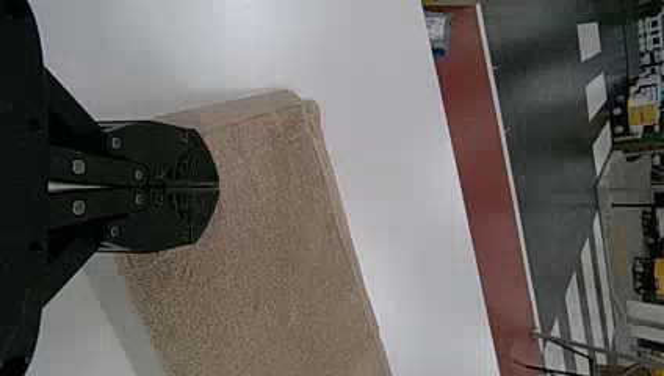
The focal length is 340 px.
1. Which of the towel at x=259, y=235 and the spot at x=603, y=46 is at the front, depth-wise?
the towel at x=259, y=235
2. Which of the spot at x=140, y=60 and the spot at x=589, y=199 is at the front, depth-wise?
the spot at x=140, y=60
3. Which of the spot at x=282, y=105 and the spot at x=584, y=93 is at the front, depth-wise?
the spot at x=282, y=105
4. what is distance of the spot at x=173, y=118 to the camera
[centimetres]
roughly 20.2cm
5. How far off is the spot at x=226, y=63 from whoever took this picture, in centimetres?
roughly 22.9cm
